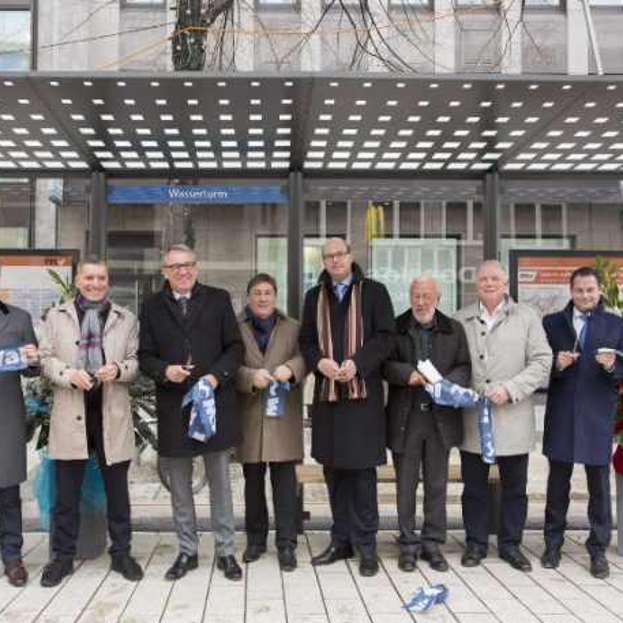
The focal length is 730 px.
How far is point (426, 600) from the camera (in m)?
4.004
